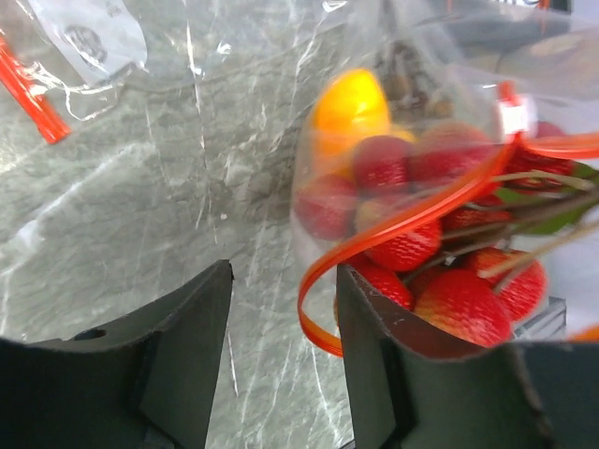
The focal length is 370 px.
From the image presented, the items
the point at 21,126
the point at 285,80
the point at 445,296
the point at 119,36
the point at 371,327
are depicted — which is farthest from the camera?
the point at 285,80

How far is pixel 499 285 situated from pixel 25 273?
254mm

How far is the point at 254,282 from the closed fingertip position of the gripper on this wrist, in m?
0.155

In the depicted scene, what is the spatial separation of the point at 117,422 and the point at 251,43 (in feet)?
0.919

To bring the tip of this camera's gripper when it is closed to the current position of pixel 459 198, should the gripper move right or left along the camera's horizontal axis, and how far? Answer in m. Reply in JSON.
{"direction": "right", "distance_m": 0.066}

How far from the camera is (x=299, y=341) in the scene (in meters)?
0.331

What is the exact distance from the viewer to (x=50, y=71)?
0.690 ft

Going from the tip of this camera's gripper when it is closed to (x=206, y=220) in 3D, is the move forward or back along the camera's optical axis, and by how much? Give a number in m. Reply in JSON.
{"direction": "forward", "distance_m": 0.123}

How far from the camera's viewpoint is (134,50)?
9.24 inches

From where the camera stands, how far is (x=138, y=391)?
64 mm

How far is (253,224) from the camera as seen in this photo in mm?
294

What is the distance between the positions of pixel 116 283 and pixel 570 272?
2.464ft

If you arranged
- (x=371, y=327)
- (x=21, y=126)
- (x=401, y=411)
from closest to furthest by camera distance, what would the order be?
(x=401, y=411) → (x=371, y=327) → (x=21, y=126)

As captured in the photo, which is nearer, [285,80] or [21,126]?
[21,126]

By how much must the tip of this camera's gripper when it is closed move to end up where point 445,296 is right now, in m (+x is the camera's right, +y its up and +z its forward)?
(0.068, -0.012, 0.005)

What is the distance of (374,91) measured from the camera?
0.240 m

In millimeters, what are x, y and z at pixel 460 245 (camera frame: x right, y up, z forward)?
(77, -9, 174)

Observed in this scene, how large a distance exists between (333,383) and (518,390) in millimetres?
356

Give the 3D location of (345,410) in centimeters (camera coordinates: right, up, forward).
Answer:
(4.9, -18.8, 37.3)

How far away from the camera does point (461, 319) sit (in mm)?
146

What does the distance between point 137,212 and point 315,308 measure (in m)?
0.178

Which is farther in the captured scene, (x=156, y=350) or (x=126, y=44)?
(x=126, y=44)

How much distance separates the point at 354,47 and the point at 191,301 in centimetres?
31.7

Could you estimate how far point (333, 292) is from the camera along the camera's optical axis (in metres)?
0.349

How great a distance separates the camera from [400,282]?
166 millimetres

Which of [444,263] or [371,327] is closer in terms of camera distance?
[371,327]

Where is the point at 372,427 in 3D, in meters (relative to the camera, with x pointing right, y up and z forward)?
(0.015, -0.042, 0.075)
